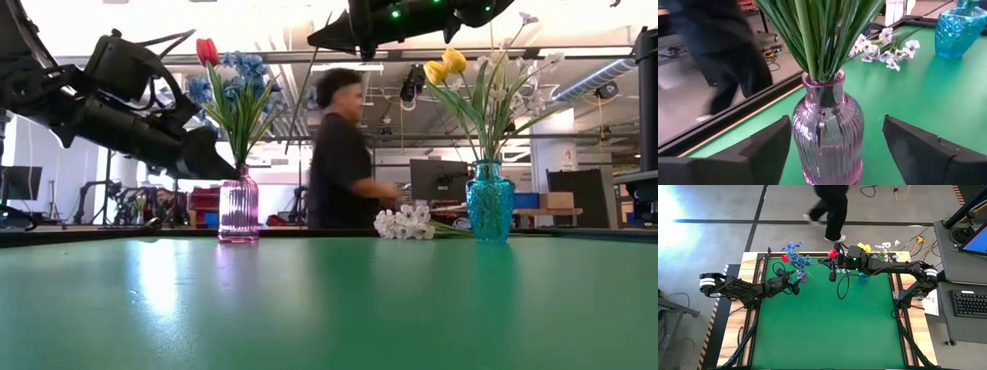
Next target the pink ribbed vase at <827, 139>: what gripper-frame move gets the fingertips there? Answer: Left by 0.7 cm, then down by 1.5 cm, then forward by 0.3 cm.
